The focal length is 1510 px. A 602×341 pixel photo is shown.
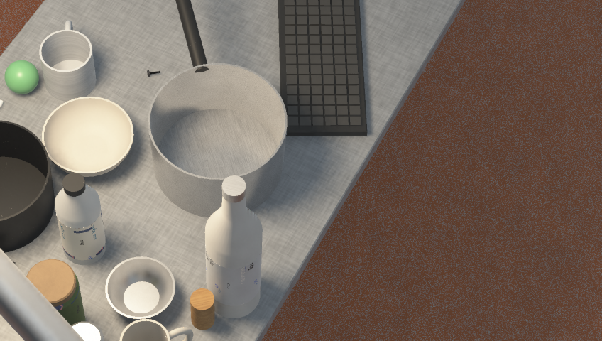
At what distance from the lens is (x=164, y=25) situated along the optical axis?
2.398 m

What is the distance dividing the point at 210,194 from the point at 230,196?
0.266 meters

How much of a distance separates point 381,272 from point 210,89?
2.925 feet

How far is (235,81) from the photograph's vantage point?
7.387ft

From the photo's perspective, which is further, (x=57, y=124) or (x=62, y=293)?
(x=57, y=124)

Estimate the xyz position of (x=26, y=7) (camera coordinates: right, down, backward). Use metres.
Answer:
(-0.608, -0.361, -3.357)

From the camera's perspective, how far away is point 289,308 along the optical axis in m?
2.996

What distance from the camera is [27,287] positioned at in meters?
1.732

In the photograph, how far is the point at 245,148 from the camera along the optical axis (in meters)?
2.280

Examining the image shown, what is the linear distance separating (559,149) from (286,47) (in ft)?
3.406

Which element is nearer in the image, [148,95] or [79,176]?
[79,176]

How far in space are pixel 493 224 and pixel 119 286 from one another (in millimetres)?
1173

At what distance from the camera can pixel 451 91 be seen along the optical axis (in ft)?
10.774

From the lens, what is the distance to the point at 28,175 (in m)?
2.240

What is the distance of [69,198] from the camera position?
80.51 inches

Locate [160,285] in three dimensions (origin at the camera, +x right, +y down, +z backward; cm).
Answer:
(-19.9, 16.3, -214.8)

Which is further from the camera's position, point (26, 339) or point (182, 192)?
point (182, 192)
